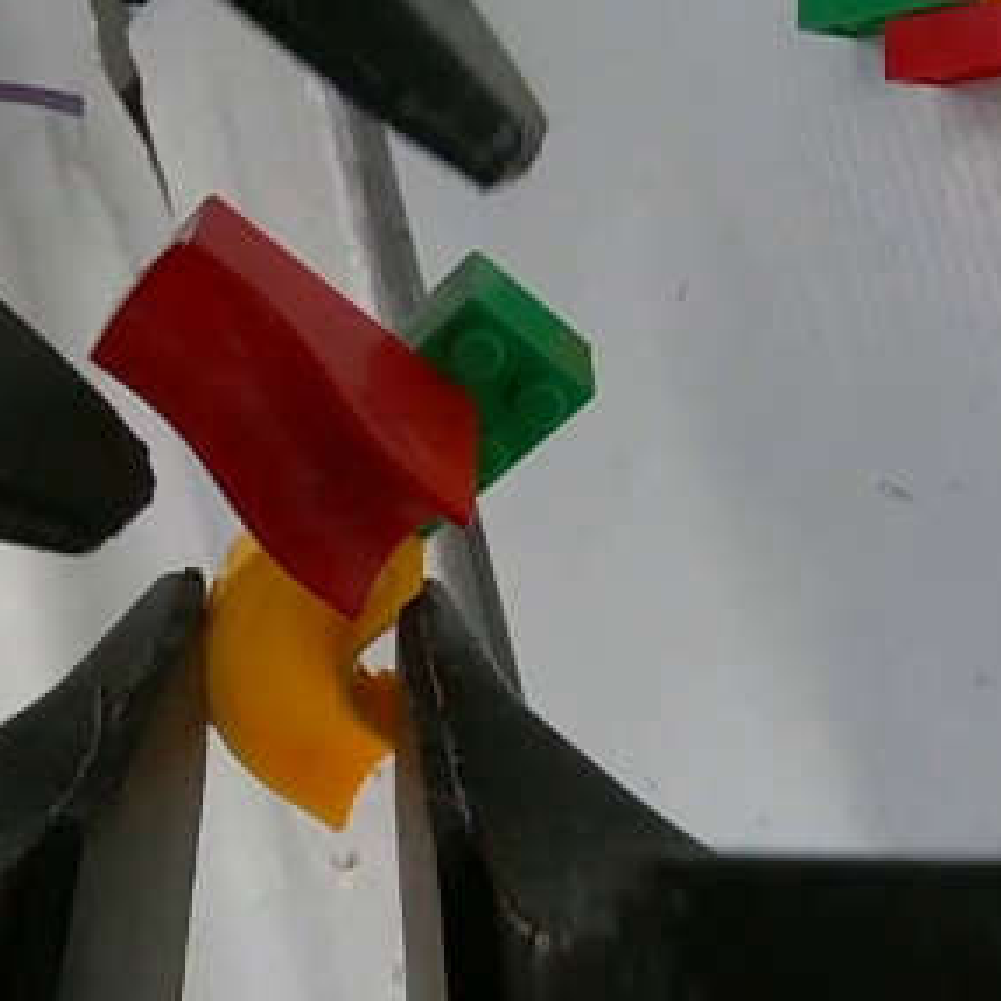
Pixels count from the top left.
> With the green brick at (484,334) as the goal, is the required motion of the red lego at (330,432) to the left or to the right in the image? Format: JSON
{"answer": "right"}
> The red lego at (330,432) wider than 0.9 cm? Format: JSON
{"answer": true}
